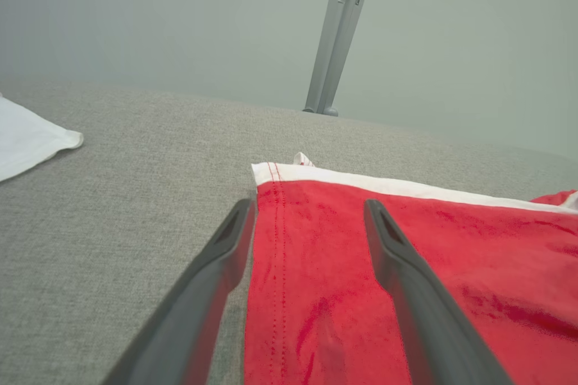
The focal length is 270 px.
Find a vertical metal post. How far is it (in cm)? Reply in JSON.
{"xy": [324, 73], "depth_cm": 62.4}
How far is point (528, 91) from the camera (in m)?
0.704
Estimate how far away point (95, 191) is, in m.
0.183
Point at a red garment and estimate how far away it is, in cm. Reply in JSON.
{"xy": [549, 274], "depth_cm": 18.0}
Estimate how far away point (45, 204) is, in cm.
16.8
